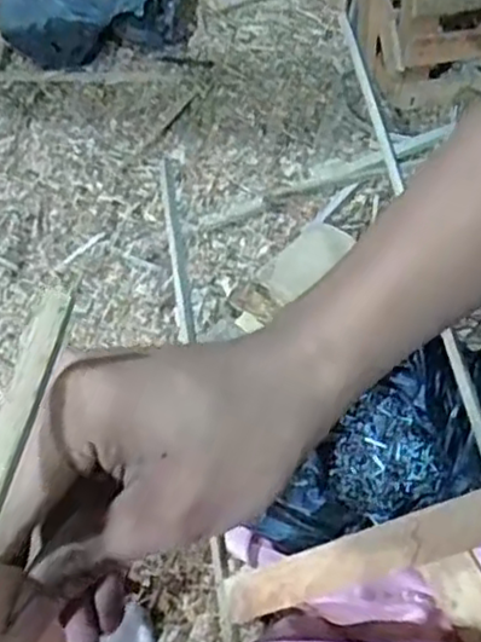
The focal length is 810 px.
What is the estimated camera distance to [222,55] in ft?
3.130

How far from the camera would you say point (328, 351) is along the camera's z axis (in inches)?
11.24

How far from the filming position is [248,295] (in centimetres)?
62.2

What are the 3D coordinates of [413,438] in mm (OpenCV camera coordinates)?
(132, 89, 599)

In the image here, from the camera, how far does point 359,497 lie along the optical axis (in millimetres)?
579

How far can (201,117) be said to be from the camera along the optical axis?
0.890 m

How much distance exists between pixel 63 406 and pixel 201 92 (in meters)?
0.712

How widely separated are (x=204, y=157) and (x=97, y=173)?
0.361 ft

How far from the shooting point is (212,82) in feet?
3.026

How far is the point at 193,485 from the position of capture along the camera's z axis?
0.268 m

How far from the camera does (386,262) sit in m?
0.288

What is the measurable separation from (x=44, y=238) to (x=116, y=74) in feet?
0.811

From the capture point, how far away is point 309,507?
21.82 inches

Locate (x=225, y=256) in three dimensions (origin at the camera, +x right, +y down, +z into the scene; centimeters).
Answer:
(-1.1, -6.0, 76.4)

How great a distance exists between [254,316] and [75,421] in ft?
1.169

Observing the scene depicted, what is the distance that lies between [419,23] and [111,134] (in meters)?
0.346

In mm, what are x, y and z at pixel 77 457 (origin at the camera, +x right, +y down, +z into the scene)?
(-49, 42, 261)
